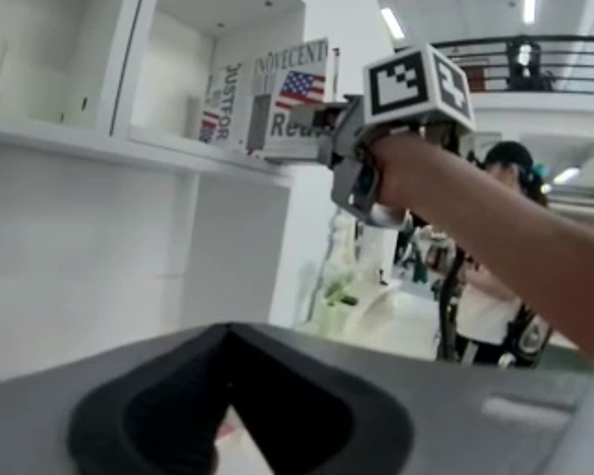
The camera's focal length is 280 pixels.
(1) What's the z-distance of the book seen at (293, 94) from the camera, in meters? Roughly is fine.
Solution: 0.35 meters
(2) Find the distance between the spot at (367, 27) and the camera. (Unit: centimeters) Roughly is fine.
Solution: 120 centimeters
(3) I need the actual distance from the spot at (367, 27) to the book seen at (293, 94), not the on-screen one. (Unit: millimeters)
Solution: 1256 millimeters
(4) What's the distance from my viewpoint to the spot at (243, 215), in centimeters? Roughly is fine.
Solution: 49 centimeters
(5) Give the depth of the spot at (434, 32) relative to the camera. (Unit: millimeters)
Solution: 3576 millimeters
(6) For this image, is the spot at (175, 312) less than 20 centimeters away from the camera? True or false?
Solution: false
